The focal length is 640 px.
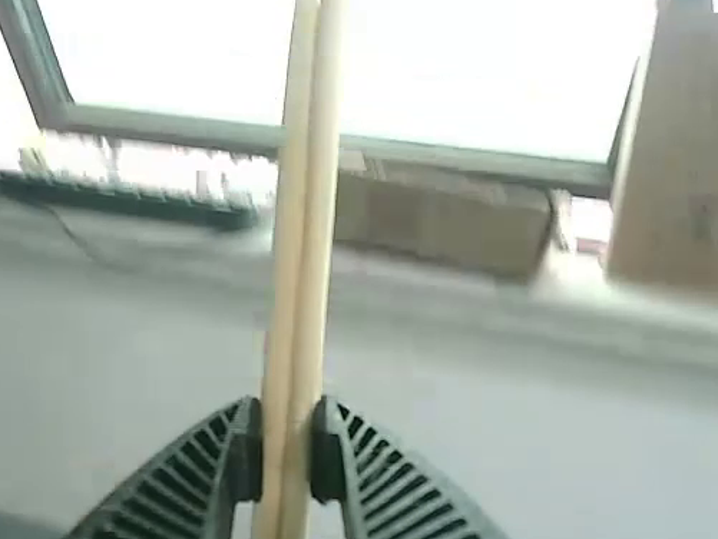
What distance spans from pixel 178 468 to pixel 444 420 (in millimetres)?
406

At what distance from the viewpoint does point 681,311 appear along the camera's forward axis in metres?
0.449

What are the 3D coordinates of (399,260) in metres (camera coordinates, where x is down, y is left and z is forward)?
(-0.007, -0.029, 0.460)

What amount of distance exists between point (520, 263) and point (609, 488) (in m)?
0.182

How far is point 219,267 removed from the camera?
1.649 feet

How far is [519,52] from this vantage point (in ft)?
2.124

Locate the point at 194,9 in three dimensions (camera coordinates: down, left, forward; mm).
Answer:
(-288, 183, 720)

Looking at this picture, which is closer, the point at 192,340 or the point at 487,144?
the point at 192,340

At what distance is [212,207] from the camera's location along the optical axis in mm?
493

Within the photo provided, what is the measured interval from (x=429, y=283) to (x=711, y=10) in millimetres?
256

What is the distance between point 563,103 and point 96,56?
21.26 inches

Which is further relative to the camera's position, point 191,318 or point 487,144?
point 487,144

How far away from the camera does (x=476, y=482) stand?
488mm

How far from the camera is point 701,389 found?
44.8 centimetres

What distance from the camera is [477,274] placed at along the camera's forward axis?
447mm

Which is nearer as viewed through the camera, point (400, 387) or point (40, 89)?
point (400, 387)

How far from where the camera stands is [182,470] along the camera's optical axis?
0.100 metres

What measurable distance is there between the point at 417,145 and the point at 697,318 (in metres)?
0.337

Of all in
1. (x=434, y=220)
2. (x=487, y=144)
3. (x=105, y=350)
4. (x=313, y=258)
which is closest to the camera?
(x=313, y=258)

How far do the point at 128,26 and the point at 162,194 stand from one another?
1.155 ft

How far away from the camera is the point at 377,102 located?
2.269 feet

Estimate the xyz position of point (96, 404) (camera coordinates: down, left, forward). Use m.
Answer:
(0.118, 0.228, 0.554)

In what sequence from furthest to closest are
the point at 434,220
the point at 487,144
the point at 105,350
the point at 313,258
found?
the point at 487,144, the point at 105,350, the point at 434,220, the point at 313,258
